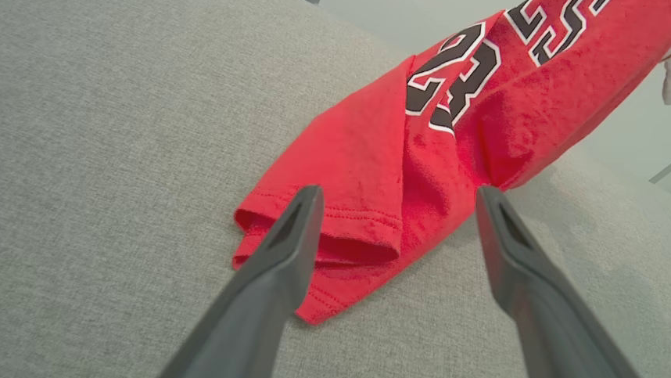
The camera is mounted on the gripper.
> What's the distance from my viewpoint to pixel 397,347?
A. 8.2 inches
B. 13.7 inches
A.
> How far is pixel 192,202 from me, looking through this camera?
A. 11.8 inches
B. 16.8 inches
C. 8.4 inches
C.
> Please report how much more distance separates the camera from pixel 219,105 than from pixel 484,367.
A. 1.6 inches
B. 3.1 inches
A.
